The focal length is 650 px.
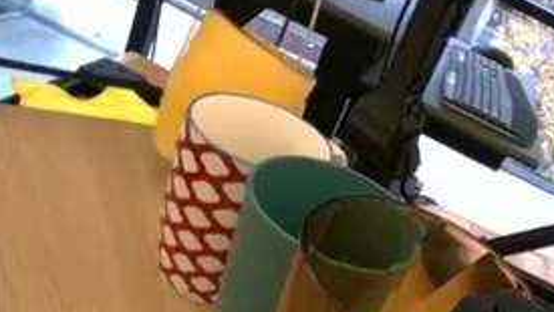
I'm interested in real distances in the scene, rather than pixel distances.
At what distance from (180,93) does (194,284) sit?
0.473 ft

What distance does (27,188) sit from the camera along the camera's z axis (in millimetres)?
442

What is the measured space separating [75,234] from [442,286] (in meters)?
0.246

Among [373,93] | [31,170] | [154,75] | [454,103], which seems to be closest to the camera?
[31,170]

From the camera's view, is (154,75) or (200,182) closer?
(200,182)

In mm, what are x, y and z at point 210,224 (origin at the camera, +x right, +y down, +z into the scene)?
(-34, 38, 372)

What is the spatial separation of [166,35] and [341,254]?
7.493 ft

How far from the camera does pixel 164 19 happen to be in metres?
2.463

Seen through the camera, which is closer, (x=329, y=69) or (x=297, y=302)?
(x=297, y=302)

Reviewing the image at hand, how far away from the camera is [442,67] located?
130.8 cm

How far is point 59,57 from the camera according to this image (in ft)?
9.735

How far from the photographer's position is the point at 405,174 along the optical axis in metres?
0.798

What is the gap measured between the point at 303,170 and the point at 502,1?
10.371 feet

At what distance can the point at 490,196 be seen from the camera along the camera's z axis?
1.077 m

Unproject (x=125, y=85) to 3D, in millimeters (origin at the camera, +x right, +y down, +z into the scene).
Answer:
(-180, -85, 884)

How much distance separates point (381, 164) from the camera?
772 mm

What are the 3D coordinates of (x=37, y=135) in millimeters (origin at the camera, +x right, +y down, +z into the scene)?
(-159, -12, 496)

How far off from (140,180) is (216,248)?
0.132m

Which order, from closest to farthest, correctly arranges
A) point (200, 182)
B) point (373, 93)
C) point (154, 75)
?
point (200, 182)
point (373, 93)
point (154, 75)

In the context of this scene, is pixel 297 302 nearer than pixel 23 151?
Yes

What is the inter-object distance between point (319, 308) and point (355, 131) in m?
0.608

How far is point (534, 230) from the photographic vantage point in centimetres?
75.7

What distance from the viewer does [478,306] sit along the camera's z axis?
9.3cm
